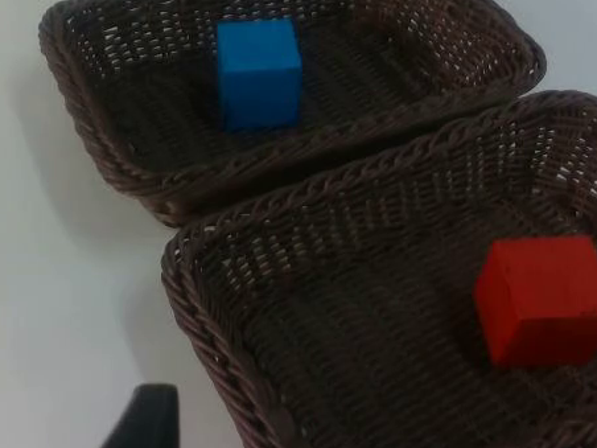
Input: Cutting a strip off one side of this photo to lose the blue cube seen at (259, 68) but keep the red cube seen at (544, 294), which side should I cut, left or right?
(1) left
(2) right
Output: 1
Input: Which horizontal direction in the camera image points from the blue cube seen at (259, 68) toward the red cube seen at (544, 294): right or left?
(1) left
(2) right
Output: 2
